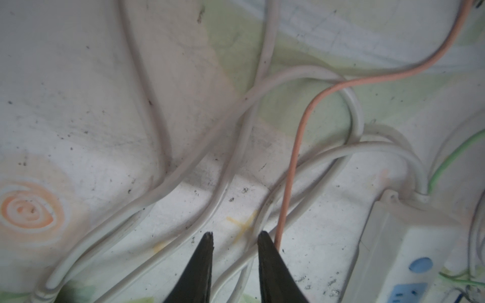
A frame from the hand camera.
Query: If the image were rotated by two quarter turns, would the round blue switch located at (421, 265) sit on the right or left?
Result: Left.
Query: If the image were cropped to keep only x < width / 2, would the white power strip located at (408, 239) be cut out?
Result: Yes.
